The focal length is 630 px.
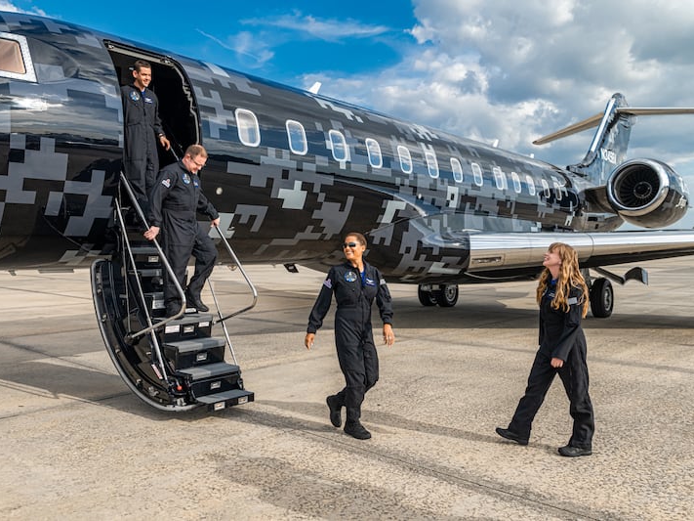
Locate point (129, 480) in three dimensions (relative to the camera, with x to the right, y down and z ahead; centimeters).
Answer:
(-143, 144, 410)

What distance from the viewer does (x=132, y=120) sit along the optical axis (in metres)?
6.25

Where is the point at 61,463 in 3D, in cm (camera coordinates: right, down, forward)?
(-202, 143, 440)

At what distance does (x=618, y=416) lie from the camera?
5701mm

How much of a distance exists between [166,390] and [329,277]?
176 centimetres

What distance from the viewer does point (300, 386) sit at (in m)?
6.79

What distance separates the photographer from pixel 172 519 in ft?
11.5

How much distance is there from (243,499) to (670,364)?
6.47 metres

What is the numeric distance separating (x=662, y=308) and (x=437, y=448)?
1276 centimetres

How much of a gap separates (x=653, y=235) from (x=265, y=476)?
9681 millimetres

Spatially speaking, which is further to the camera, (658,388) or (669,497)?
(658,388)

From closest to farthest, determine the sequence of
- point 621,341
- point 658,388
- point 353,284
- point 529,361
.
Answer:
point 353,284
point 658,388
point 529,361
point 621,341

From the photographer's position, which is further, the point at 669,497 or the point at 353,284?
the point at 353,284

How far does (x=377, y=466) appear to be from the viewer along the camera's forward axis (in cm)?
439

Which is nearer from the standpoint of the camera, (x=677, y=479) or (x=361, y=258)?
(x=677, y=479)

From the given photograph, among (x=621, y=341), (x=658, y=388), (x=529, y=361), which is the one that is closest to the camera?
(x=658, y=388)

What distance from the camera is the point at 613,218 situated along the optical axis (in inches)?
733

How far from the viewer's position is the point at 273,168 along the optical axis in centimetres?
769

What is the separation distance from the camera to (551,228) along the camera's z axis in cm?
1537

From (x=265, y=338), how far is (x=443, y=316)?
5.02 m

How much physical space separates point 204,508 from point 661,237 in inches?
403

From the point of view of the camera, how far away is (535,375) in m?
4.86

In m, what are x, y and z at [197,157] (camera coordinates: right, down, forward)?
(-1.46, -1.00, 6.11)
